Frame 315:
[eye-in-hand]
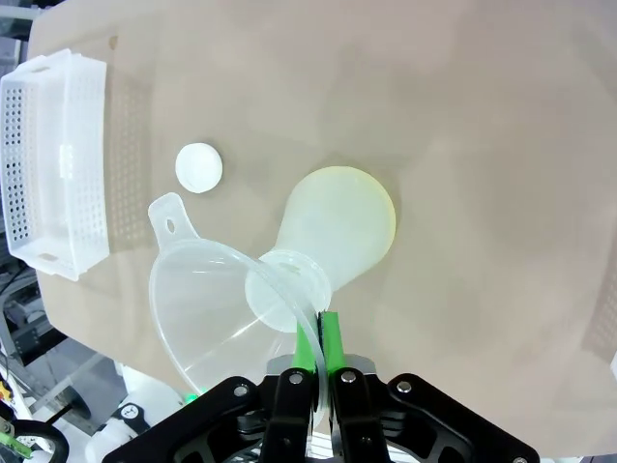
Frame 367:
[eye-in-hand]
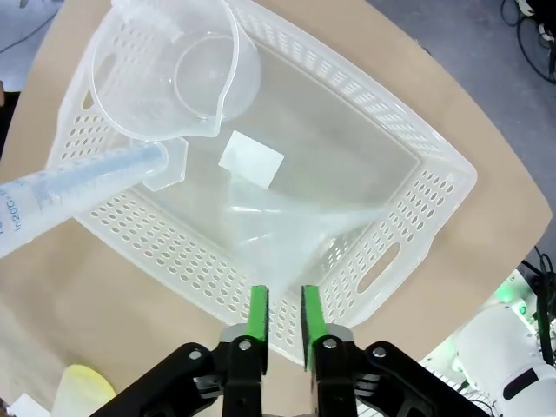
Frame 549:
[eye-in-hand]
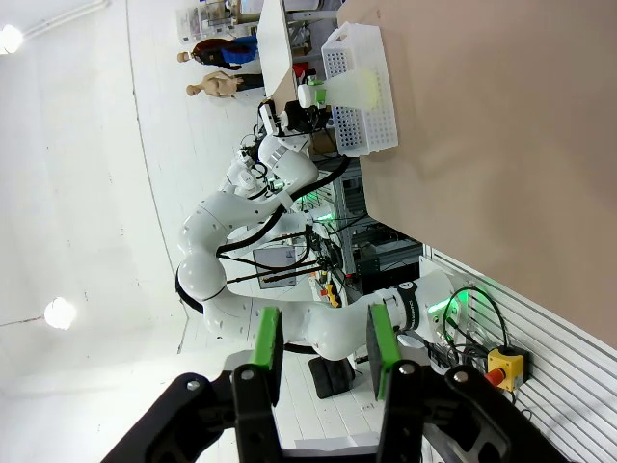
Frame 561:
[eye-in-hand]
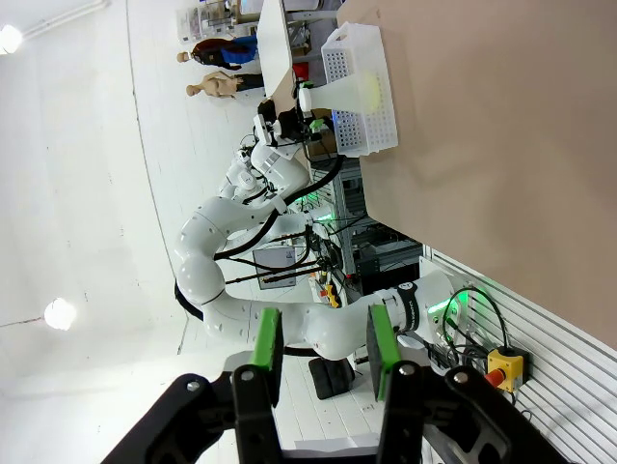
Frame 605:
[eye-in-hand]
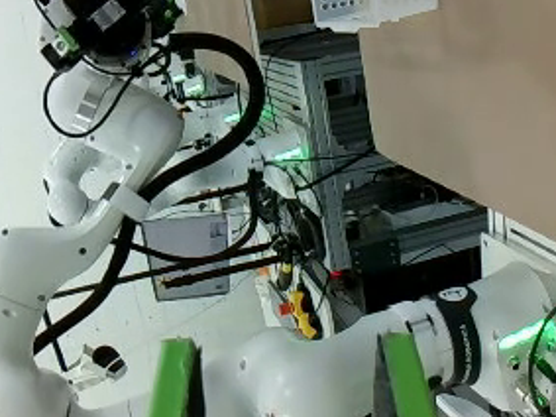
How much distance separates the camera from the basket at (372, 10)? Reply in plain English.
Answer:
The camera sees the basket at (372, 10) at a depth of 70.8 cm.
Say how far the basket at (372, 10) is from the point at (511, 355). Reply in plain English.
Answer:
The distance separating the basket at (372, 10) and the point at (511, 355) is roughly 44.2 cm.
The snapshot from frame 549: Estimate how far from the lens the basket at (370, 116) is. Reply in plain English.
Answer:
From the look of it, the basket at (370, 116) is 67.2 cm from the camera.
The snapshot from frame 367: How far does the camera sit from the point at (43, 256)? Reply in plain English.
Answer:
From where the picture was taken, the point at (43, 256) is about 34.1 cm away.
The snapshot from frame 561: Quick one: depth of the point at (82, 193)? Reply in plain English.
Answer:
The camera sees the point at (82, 193) at a depth of 388.3 cm.
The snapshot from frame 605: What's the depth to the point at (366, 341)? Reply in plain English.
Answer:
The image puts the point at (366, 341) at a depth of 79.8 cm.
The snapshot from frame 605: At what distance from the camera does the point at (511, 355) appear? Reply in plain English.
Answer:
The depth of the point at (511, 355) is 83.0 cm.
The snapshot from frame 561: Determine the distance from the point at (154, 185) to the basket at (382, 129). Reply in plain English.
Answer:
Between the point at (154, 185) and the basket at (382, 129), the distance is 413.5 cm.
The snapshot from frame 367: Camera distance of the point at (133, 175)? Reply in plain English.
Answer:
The camera sees the point at (133, 175) at a depth of 22.5 cm.
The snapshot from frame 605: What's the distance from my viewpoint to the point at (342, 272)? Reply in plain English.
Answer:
The range from the camera to the point at (342, 272) is 198.6 cm.
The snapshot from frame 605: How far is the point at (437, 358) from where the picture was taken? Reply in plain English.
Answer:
The point at (437, 358) lies at roughly 81.3 cm from the camera.
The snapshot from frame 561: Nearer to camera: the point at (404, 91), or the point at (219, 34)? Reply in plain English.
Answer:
Measured from the camera, the closer of the point at (404, 91) and the point at (219, 34) is the point at (404, 91).
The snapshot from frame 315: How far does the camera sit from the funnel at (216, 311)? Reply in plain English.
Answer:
The z-distance from the camera to the funnel at (216, 311) is 16.6 cm.
